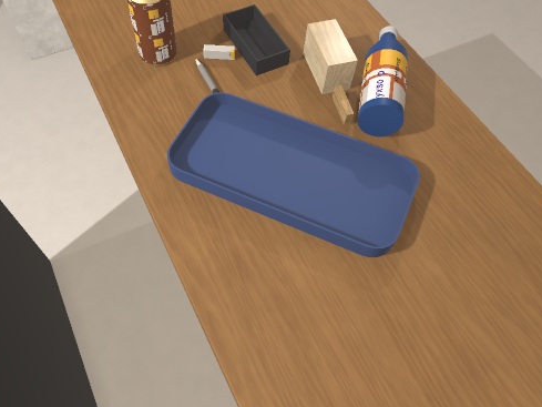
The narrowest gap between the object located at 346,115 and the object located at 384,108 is 0.7 centimetres.
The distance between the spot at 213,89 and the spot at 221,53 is 8.1 centimetres.
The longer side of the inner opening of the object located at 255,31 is 12.5 centimetres.
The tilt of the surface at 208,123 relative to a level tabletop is 0°.
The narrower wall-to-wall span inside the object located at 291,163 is 16.0 centimetres.
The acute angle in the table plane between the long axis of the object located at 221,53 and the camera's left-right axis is 2°.
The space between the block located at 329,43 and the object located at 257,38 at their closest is 3.2 centimetres.
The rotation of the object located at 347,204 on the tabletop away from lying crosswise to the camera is 24°.
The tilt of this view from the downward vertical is 33°.
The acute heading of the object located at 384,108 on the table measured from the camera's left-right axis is 80°.
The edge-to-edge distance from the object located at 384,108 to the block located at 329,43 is 1.5 centimetres.
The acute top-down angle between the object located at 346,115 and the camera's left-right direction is 76°.
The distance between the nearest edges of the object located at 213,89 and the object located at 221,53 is 1.4 centimetres.
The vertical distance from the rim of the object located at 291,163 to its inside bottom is 2.3 centimetres.
